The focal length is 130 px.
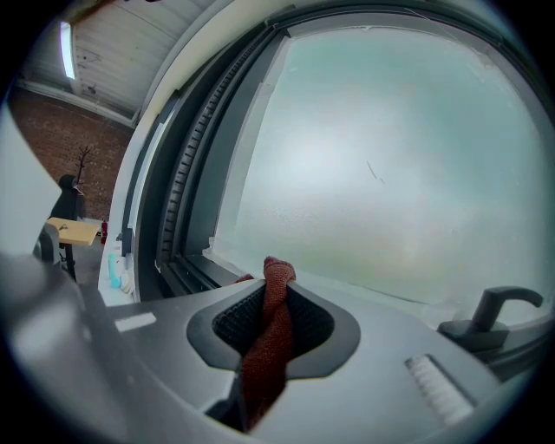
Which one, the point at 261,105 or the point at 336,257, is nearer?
the point at 336,257

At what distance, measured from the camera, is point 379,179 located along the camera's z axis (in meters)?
0.116

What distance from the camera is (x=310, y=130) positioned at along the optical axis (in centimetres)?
16.3

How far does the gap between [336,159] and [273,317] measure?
173 mm

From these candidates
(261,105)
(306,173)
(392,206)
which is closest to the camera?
(392,206)

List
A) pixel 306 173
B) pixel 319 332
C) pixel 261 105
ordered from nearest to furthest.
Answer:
pixel 319 332 < pixel 306 173 < pixel 261 105

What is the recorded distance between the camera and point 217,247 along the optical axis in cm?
21.7

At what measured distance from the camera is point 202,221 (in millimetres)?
200

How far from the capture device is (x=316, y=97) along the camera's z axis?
0.543ft

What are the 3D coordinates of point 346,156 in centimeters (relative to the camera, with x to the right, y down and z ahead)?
(8.1, -7.2, 13.7)

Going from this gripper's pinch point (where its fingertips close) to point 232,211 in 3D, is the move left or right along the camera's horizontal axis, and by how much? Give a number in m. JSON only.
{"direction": "left", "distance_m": 0.067}

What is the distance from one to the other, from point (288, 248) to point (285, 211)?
0.046 metres

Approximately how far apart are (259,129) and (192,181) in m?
0.147

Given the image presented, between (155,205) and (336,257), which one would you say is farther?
(155,205)

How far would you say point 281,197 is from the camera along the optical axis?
6.72 inches

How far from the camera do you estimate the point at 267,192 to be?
0.599ft

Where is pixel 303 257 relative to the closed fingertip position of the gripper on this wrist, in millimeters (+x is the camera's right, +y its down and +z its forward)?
(36, -8, 39)

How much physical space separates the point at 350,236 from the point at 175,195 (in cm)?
23.4

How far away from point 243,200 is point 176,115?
19.5 cm

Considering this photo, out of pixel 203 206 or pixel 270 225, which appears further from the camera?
pixel 203 206

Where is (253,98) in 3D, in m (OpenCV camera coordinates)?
(-0.053, -0.264, 0.229)

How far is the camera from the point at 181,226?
0.176 m

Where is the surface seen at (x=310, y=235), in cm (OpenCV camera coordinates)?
(3.7, 2.0, 14.6)

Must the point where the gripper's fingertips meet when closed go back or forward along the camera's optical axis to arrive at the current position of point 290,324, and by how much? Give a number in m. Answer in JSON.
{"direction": "back", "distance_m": 0.024}

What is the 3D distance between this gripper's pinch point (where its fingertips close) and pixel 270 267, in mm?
11

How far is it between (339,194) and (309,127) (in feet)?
0.362

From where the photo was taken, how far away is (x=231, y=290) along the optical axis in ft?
0.253
